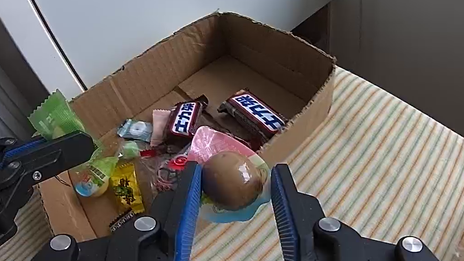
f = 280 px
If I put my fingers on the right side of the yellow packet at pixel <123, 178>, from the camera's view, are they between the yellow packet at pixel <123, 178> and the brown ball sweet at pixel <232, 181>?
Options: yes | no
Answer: yes
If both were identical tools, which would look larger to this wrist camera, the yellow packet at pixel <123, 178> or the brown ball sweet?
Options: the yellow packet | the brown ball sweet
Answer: the brown ball sweet
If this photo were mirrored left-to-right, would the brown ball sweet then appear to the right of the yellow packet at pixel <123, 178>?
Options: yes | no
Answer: no
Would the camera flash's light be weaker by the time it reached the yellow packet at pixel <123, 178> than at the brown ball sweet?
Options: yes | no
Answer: yes
